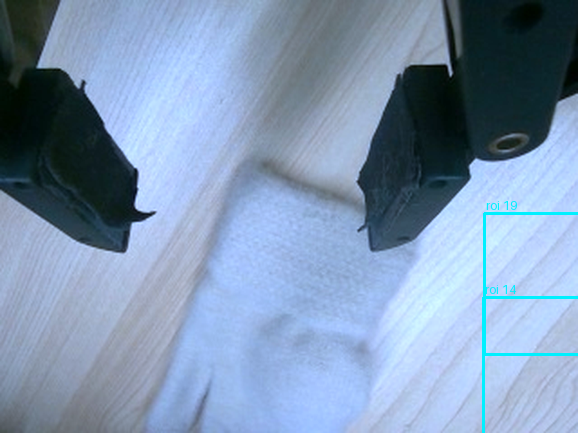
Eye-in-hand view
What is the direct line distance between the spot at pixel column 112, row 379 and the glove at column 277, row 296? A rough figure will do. ~12 cm
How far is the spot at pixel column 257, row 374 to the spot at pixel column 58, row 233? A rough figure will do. Around 12 cm, point to point.
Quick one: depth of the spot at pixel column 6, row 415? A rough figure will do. 23 cm, roughly.
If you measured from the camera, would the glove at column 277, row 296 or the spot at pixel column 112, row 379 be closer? The glove at column 277, row 296, I think.
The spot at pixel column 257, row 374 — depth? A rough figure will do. 18 cm, roughly.
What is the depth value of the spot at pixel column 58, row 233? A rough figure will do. Its depth is about 18 cm.
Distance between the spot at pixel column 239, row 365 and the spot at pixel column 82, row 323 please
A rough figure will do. 9 cm
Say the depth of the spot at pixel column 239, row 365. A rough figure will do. It's roughly 19 cm from the lens.
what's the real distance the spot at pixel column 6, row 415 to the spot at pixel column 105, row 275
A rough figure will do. Roughly 13 cm in a straight line.
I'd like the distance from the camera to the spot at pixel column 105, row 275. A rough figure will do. Its depth is about 19 cm.
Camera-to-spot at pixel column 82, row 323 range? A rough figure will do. It's roughly 20 cm from the lens.
